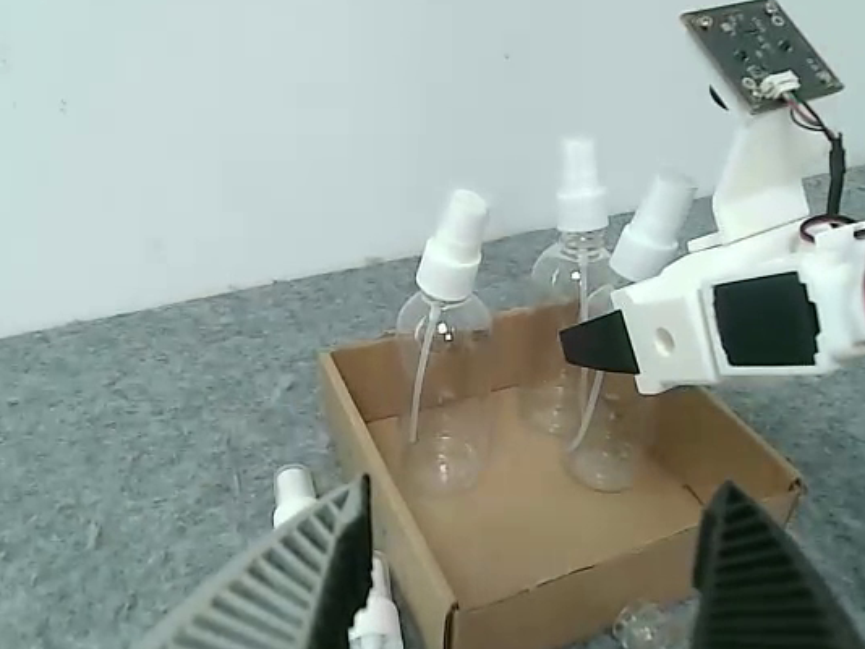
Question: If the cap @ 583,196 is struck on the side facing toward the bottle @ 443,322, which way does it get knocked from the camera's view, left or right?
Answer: right

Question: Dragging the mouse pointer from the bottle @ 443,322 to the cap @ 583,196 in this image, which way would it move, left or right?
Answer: right

